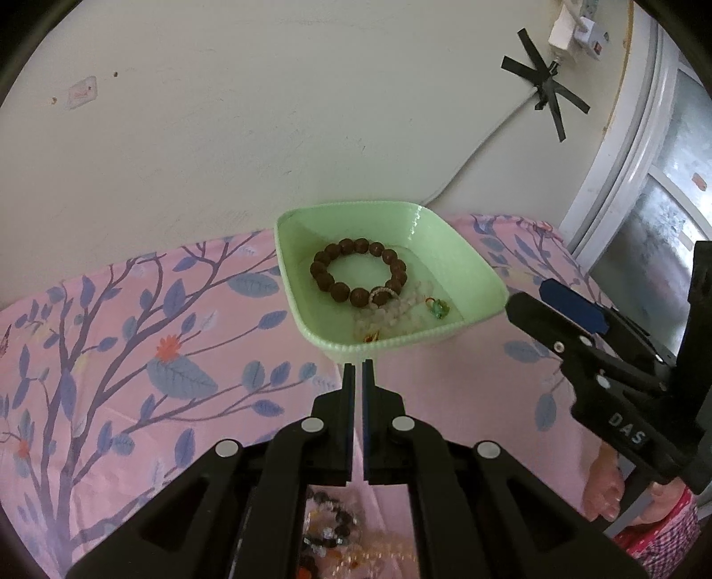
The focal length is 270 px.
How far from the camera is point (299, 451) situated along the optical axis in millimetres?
66

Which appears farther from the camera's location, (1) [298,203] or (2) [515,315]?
(1) [298,203]

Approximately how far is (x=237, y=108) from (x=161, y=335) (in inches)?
8.18

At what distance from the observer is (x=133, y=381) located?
6.39 inches

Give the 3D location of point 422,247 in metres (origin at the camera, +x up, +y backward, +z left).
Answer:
(0.063, -0.300, -0.074)

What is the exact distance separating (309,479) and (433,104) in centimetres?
31.1

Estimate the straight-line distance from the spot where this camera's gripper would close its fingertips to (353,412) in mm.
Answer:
42

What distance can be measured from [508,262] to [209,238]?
0.381 meters

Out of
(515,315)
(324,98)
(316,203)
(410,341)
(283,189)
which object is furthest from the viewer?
(316,203)

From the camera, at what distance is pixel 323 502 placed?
13.3cm

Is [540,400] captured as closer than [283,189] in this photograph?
Yes

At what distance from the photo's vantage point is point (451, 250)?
0.864 feet

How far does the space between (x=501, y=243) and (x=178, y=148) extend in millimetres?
421

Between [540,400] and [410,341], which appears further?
[540,400]

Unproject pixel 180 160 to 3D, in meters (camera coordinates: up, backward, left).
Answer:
(0.131, -0.186, 0.161)

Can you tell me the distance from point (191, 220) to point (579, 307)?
1.146ft

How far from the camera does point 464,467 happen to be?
0.065 metres

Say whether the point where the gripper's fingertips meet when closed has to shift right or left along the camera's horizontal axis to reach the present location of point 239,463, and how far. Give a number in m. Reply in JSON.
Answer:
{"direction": "left", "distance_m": 0.032}

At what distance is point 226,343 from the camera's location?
0.203 m

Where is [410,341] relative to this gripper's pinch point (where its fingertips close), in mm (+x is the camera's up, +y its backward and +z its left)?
(11, -36, -33)

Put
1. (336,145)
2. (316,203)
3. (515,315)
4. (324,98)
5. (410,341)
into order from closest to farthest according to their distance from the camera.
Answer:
(515,315)
(410,341)
(324,98)
(336,145)
(316,203)

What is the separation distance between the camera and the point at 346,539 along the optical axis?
0.394 feet

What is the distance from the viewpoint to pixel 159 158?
0.573 ft

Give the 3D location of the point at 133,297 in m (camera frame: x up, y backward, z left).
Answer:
(0.006, -0.215, 0.233)

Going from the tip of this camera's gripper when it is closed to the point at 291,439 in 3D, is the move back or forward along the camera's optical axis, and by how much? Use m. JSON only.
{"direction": "back", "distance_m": 0.059}

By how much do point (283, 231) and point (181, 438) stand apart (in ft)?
0.635

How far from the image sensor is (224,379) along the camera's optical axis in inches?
7.19
